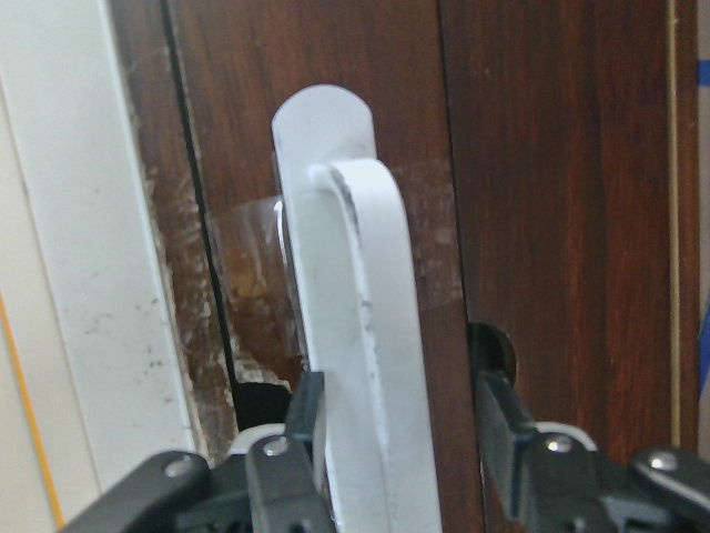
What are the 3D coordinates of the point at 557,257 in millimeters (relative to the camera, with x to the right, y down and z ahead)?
(71, -3, 191)

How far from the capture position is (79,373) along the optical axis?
14.2 cm

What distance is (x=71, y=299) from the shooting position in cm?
13.9

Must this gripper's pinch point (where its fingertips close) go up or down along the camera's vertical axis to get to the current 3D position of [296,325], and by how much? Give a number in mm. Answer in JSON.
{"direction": "up", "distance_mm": 20}

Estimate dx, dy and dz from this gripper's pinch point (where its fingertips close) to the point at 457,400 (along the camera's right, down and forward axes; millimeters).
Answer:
(22, 9, 23)

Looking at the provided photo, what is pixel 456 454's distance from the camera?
18.6cm

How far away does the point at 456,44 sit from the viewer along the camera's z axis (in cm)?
16.5

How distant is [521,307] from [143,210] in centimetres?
13.0

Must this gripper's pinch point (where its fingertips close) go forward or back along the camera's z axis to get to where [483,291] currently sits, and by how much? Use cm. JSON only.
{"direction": "forward", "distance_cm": 2.2}

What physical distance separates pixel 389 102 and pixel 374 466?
0.368ft

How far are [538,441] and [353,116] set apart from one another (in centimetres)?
9.9

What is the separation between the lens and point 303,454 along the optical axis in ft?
0.346

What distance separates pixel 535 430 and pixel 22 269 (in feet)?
0.435

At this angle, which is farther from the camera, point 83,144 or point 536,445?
point 83,144

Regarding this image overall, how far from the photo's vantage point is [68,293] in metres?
0.138

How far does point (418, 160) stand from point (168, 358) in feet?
0.314

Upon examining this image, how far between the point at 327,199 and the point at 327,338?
41 mm

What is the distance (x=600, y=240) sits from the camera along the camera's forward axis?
19.6cm

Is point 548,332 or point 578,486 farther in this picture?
point 548,332

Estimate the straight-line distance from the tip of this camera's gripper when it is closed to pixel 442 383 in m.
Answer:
0.025

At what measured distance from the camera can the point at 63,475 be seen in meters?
0.144

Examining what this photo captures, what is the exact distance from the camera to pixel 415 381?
0.133 meters

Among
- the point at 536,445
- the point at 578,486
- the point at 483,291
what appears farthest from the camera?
the point at 483,291

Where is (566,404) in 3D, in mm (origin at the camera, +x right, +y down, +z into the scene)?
(79, 55, 202)

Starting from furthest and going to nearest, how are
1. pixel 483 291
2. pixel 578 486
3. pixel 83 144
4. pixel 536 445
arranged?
1. pixel 483 291
2. pixel 83 144
3. pixel 536 445
4. pixel 578 486

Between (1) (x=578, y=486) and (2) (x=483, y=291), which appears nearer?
(1) (x=578, y=486)

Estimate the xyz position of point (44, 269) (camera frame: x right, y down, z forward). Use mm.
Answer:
(-83, 1, 136)
